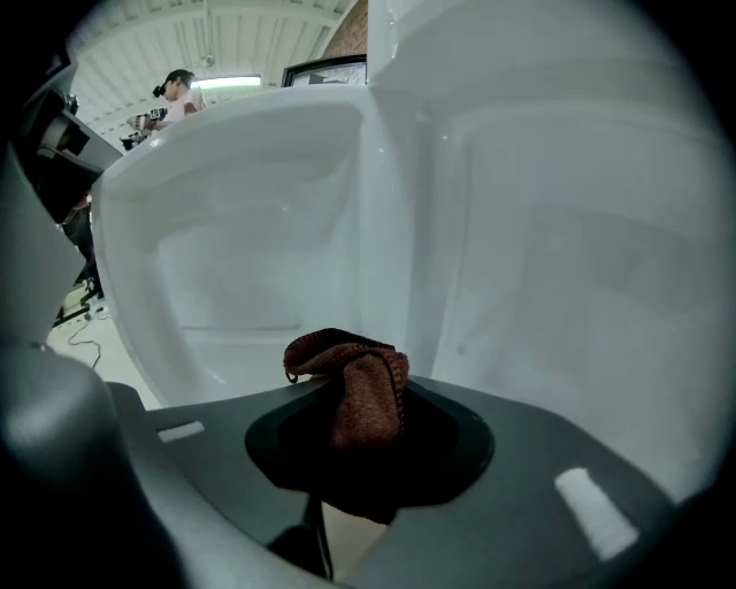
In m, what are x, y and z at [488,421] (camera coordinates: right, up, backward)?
(0.040, -0.044, -0.043)

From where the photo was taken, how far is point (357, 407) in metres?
0.07

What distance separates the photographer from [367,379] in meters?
0.08

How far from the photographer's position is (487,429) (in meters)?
0.04

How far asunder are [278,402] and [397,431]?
0.06 meters

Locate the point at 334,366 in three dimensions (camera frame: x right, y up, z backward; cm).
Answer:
(-2.0, -4.3, -9.1)

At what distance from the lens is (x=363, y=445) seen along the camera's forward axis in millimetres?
66

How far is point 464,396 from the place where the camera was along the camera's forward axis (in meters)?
0.06

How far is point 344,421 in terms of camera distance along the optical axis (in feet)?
0.24

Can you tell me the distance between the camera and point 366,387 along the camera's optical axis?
0.251 feet

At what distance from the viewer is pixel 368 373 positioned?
0.08 metres
